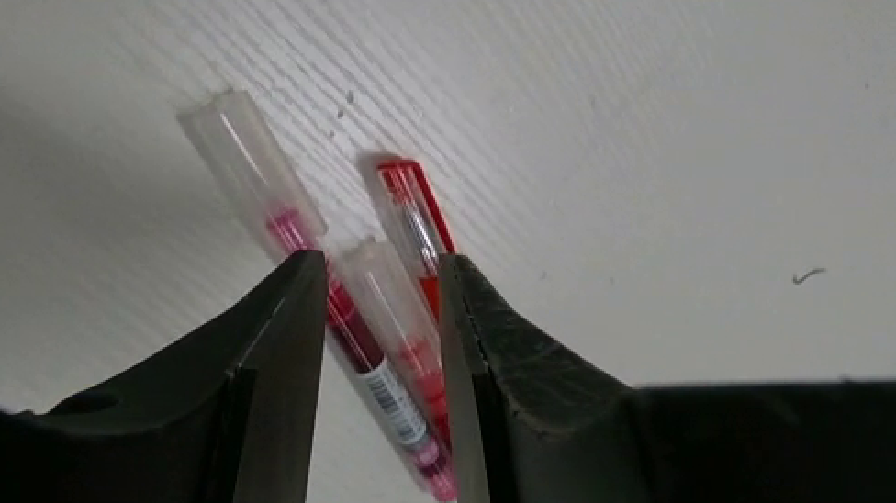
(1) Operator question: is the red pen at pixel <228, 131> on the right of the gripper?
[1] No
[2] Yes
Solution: [1]
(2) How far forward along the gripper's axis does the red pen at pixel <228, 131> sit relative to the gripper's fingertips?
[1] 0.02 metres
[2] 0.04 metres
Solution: [2]
